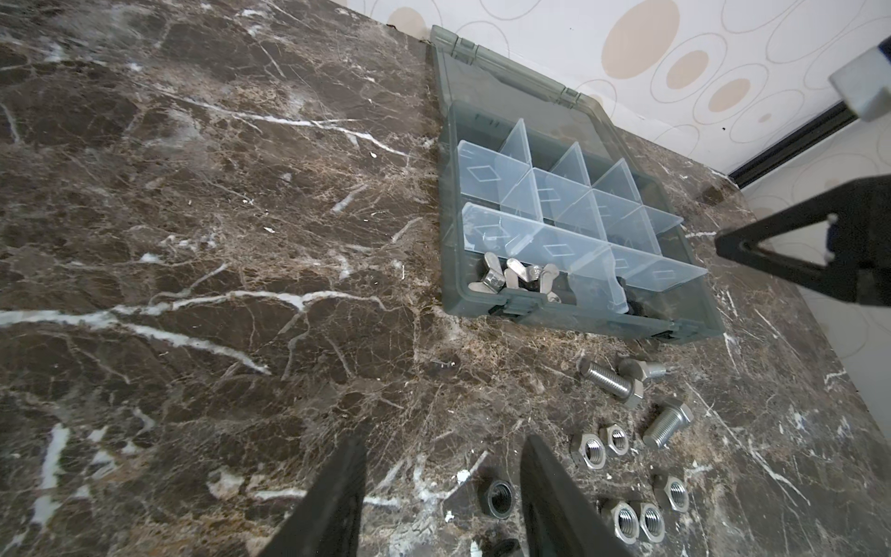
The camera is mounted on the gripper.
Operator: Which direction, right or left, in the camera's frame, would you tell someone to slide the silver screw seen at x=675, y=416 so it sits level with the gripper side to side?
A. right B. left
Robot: B.
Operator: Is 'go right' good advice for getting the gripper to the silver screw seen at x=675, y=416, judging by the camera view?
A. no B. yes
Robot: B.
